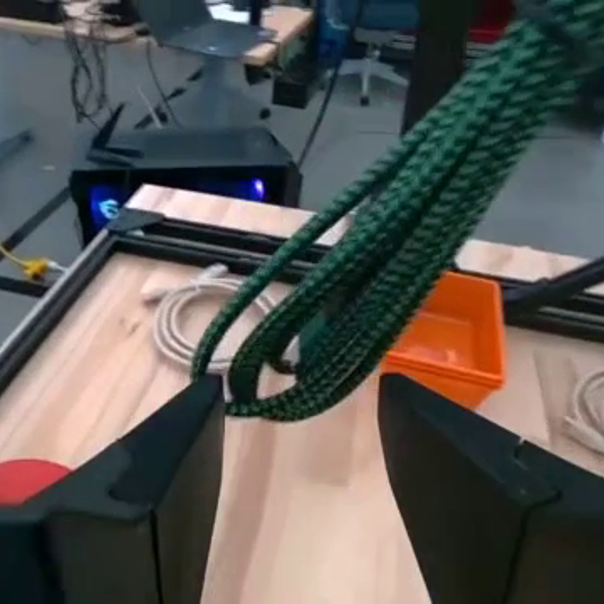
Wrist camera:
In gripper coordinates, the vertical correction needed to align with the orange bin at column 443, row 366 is 164 millimeters down.
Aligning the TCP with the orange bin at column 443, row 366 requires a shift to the right.
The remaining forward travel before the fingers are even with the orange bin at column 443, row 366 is 351 millimeters.
